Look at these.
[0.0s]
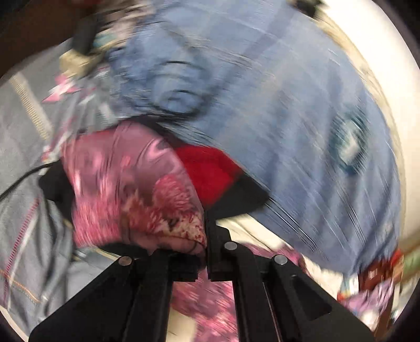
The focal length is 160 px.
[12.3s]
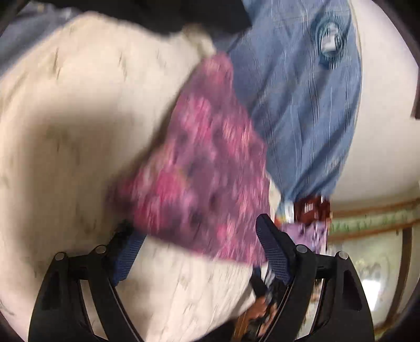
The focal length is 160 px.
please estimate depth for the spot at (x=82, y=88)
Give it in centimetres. around 6.6 cm
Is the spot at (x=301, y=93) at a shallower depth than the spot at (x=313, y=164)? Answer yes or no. yes
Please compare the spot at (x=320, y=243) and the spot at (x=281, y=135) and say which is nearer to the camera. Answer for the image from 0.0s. the spot at (x=281, y=135)
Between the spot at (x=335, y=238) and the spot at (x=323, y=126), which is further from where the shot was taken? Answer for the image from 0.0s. the spot at (x=335, y=238)
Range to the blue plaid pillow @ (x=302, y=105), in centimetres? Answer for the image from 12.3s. around 31.4 cm
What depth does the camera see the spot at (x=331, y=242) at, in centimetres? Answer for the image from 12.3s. around 107.5 cm
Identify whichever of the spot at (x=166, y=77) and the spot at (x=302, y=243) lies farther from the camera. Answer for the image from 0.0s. the spot at (x=302, y=243)
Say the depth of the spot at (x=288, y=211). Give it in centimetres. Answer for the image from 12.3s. around 75.0 cm
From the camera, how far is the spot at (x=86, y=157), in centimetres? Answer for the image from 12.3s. around 7.4 cm
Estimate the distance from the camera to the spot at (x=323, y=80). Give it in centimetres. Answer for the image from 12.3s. around 25.1 cm
